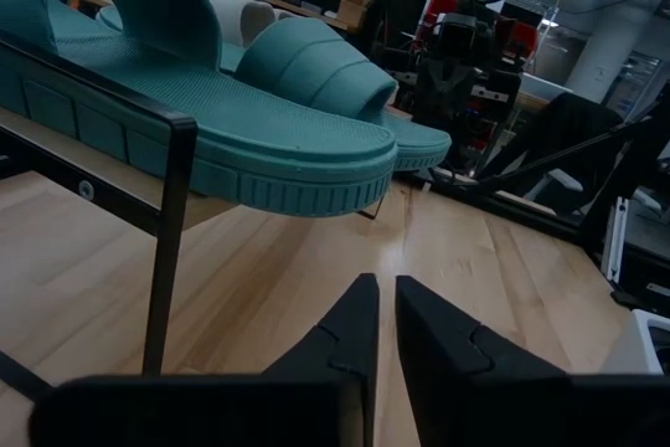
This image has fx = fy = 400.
end effector to the teal slide at (299, 62) axial ... 6.8 inches
side shift to align with the teal slide at (299, 62) ... left by 1.7 inches
Tool tip up/down in camera frame to the teal slide at (299, 62) ... up
